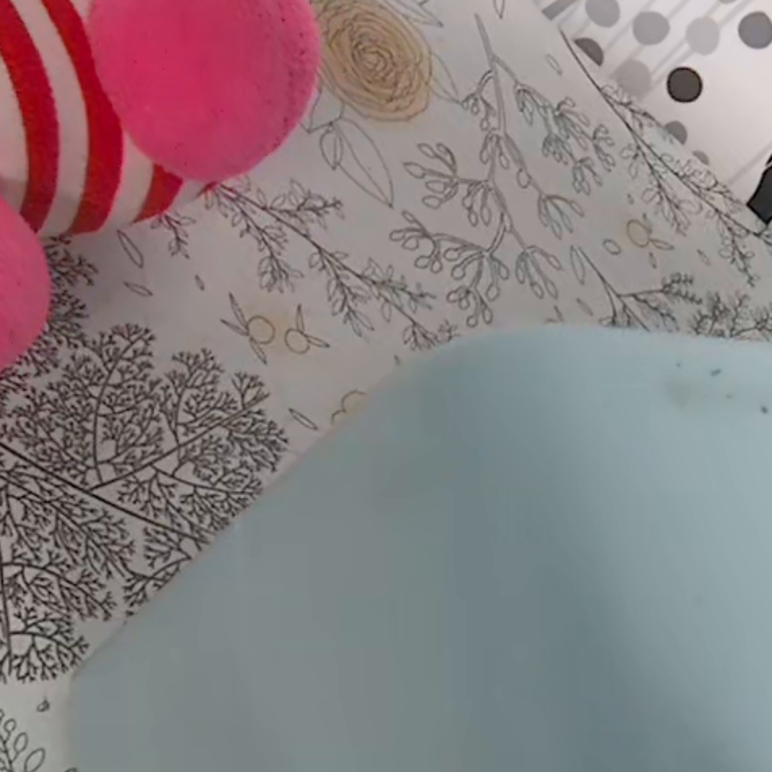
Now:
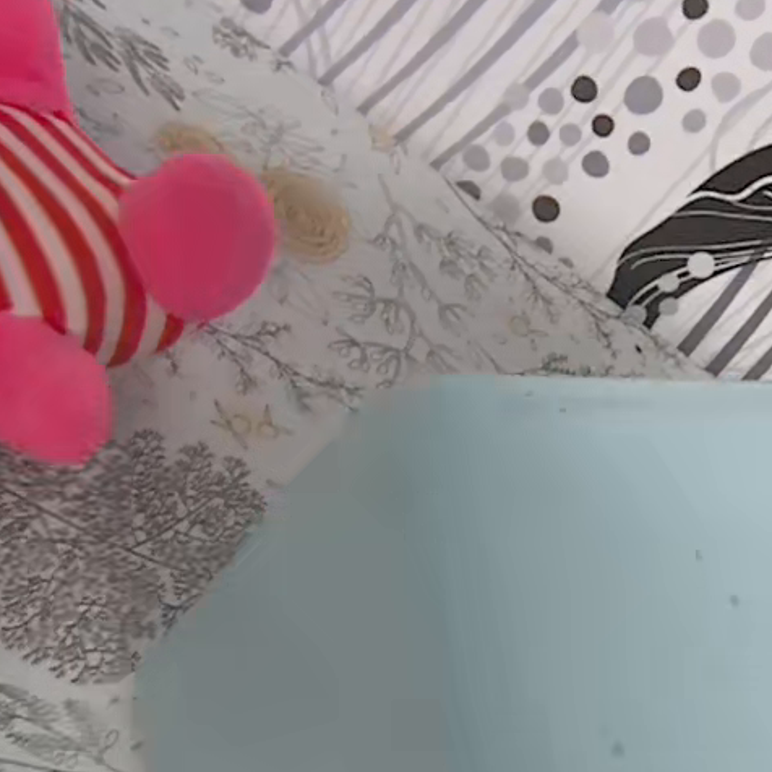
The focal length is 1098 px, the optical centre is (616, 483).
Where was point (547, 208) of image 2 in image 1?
[686, 84]
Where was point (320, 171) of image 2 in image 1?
[401, 1]
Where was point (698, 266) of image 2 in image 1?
out of view
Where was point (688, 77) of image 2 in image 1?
out of view
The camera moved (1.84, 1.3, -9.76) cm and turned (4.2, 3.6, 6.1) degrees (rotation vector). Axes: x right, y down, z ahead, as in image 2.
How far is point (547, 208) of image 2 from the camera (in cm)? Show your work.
Match in image 1: (686, 84)
Lens distortion: small, but non-square pixels can throw off triangulation
Depth ~ 48.3 cm
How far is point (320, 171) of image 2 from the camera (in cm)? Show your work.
Match in image 1: (401, 1)
Lens distortion: small, but non-square pixels can throw off triangulation
Depth ~ 42.8 cm
